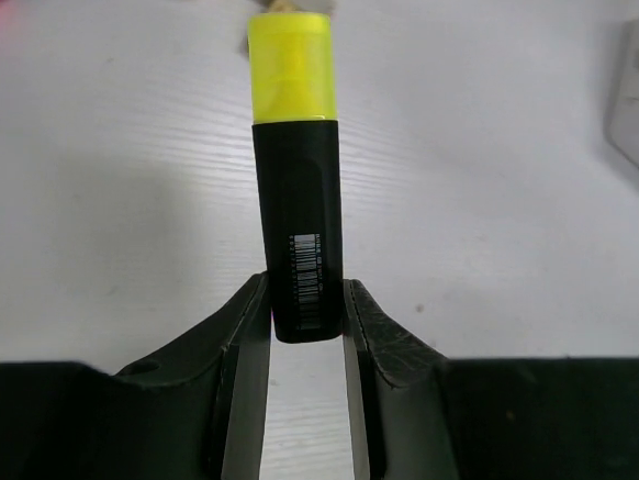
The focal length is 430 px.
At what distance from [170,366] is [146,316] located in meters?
0.145

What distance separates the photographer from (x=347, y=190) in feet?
0.858

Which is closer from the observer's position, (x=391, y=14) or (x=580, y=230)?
(x=391, y=14)

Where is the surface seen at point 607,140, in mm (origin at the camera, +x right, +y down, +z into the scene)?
(265, -92, 388)

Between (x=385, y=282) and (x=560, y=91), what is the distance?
0.243 meters

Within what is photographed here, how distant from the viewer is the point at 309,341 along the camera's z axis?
5.70 inches

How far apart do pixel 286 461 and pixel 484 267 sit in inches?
7.35

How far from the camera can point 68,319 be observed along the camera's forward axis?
19.3 centimetres

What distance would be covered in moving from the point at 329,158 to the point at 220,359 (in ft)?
0.249

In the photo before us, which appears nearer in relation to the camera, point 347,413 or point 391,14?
point 347,413

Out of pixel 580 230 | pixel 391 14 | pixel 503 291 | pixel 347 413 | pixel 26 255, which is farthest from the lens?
pixel 580 230

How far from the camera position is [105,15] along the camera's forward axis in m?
0.207

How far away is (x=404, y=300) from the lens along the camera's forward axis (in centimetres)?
27.5

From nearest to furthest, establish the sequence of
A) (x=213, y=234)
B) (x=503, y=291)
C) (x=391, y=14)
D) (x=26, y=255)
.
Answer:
(x=26, y=255) → (x=213, y=234) → (x=391, y=14) → (x=503, y=291)

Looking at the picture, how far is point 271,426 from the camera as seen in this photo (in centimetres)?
23.1

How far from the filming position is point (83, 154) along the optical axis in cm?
20.0

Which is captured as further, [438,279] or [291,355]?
[438,279]

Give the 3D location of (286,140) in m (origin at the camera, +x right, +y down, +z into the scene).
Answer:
(-0.010, -0.030, 0.131)

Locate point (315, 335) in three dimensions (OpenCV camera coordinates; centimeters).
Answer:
(-0.1, 3.2, 14.4)

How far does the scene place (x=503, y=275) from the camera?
31.7cm

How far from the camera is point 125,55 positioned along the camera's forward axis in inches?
8.27

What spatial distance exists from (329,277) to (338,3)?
20.4 cm

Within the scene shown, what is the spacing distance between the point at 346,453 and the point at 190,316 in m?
0.123
